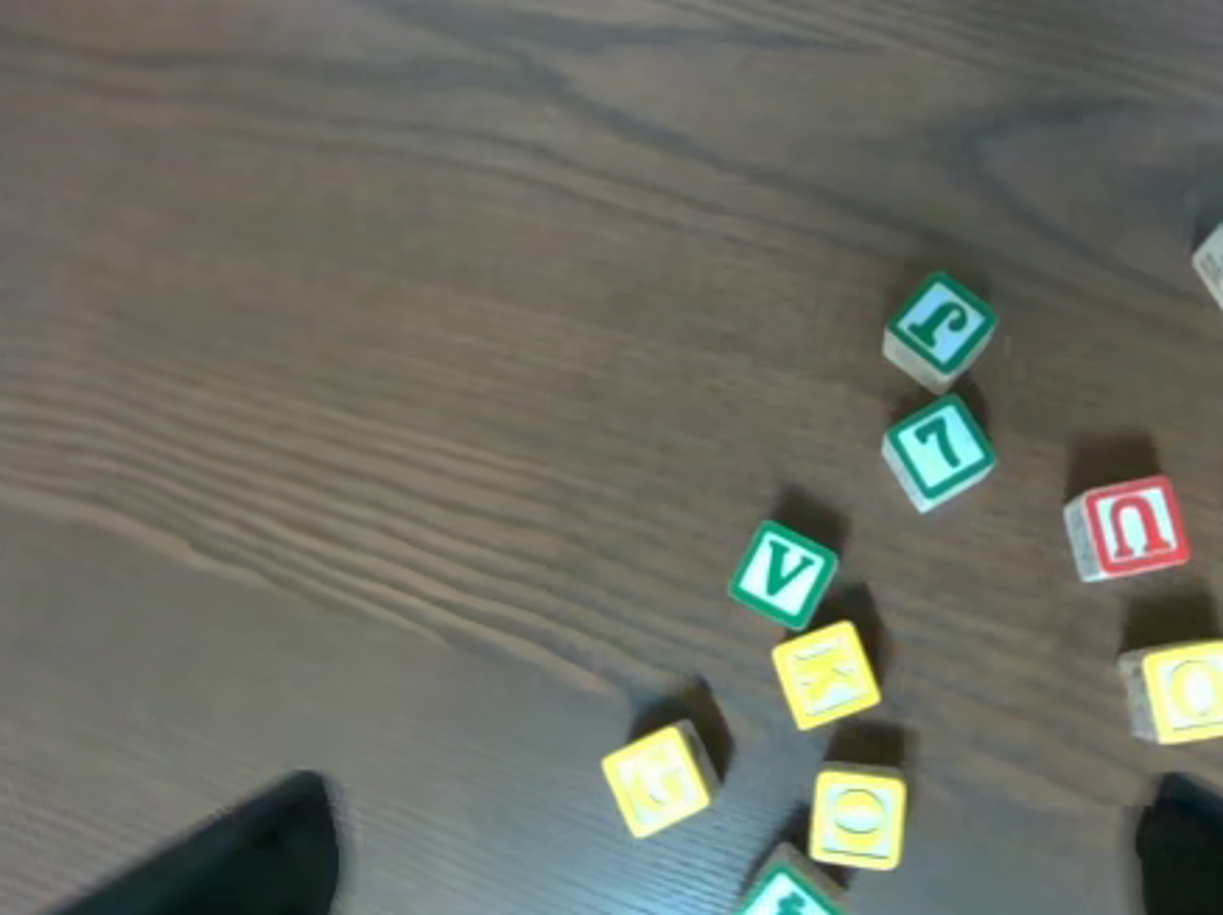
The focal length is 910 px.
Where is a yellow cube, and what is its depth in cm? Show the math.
Position in the image: (821, 658)
Endpoints: (810, 632), (840, 716)
Size in the image = √((840 − 810)² + (716 − 632)²) = 89 px
True size ≈ 3.1 cm
Distance = focal length × true size / size in the image = 910 × 3.1 / 89 = 31.7 cm
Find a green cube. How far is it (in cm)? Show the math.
Position in the image: (785, 572)
Endpoints: (763, 614), (802, 537)
Size in the image = √((802 − 763)² + (614 − 537)²) = 86 px
True size ≈ 3.1 cm
Distance = focal length × true size / size in the image = 910 × 3.1 / 86 = 32.8 cm
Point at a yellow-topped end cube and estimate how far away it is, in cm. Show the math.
Position in the image: (857, 796)
Endpoints: (854, 865), (863, 767)
Size in the image = √((863 − 854)² + (865 − 767)²) = 98 px
True size ≈ 3.2 cm
Distance = focal length × true size / size in the image = 910 × 3.2 / 98 = 29.7 cm
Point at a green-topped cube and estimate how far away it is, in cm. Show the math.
Position in the image: (938, 457)
Endpoints: (897, 478), (978, 429)
Size in the image = √((978 − 897)² + (478 − 429)²) = 95 px
True size ≈ 3.3 cm
Distance = focal length × true size / size in the image = 910 × 3.3 / 95 = 31.6 cm
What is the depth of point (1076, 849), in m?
0.325
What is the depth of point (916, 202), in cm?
36.9
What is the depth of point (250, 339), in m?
0.399
